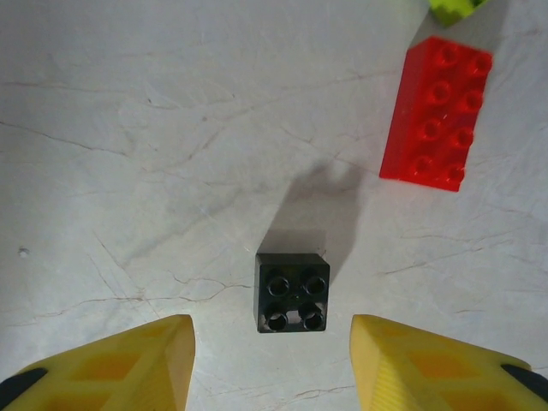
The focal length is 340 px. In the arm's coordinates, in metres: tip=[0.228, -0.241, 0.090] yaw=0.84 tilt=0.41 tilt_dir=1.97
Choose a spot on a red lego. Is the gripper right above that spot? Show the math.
Red lego: pixel (443, 77)
Spot straight below the gripper: (243, 267)
Gap right in the picture ≈ 0.086 m
Gap up in the picture ≈ 0.087 m
Picture right, in the arm's axes = (cos(yaw), sin(yaw)) = (cos(0.84), sin(0.84)) = (0.667, 0.745)
Picture up, in the arm's axes = (-sin(yaw), cos(yaw)) = (-0.745, 0.667)
Move = gap right * picture right + gap up * picture up = 0.086 * (0.667, 0.745) + 0.087 * (-0.745, 0.667) = (-0.007, 0.122) m
Goal = tip + move = (0.228, -0.241) + (-0.007, 0.122) = (0.221, -0.119) m
Length of the move = sqrt((-0.007)^2 + 0.122^2) = 0.122 m
Lined up (within 0.02 m)? 0.122 >= 0.02, so no
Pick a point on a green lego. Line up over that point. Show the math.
Green lego: pixel (443, 14)
Spot straight below the gripper: (243, 267)
Gap right in the picture ≈ 0.093 m
Gap up in the picture ≈ 0.118 m
Picture right, in the arm's axes = (cos(yaw), sin(yaw)) = (cos(0.84), sin(0.84)) = (0.667, 0.745)
Picture up, in the arm's axes = (-sin(yaw), cos(yaw)) = (-0.745, 0.667)
Move = gap right * picture right + gap up * picture up = 0.093 * (0.667, 0.745) + 0.118 * (-0.745, 0.667) = (-0.026, 0.148) m
Goal = tip + move = (0.228, -0.241) + (-0.026, 0.148) = (0.202, -0.093) m
Length of the move = sqrt((-0.026)^2 + 0.148^2) = 0.150 m
Lined up before moving (within 0.02 m)? 0.150 >= 0.02, so no
